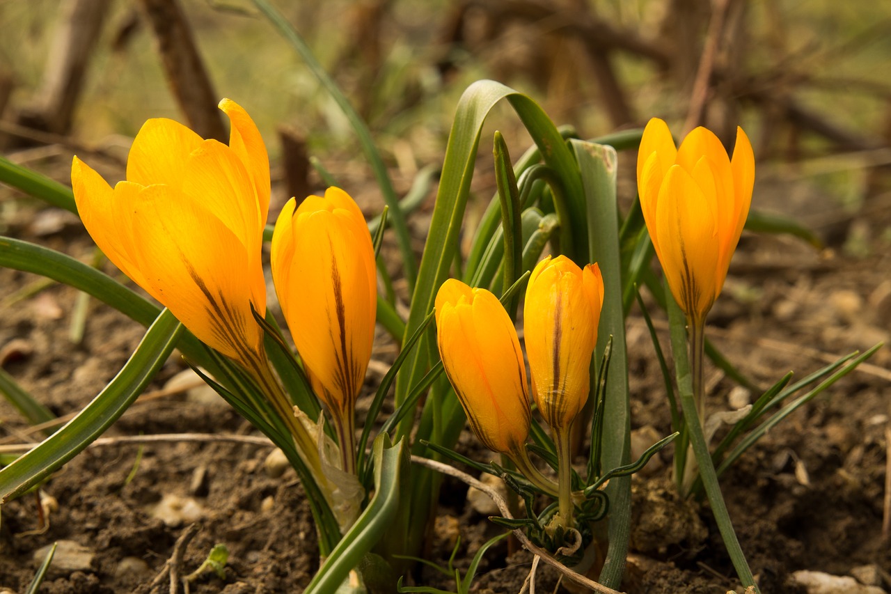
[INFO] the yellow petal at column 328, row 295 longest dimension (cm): 3.6
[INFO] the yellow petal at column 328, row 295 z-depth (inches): 7.9
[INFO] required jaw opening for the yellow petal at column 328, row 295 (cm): 1.6
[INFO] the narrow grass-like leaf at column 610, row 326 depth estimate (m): 0.232
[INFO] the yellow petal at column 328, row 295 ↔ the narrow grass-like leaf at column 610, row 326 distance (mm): 60
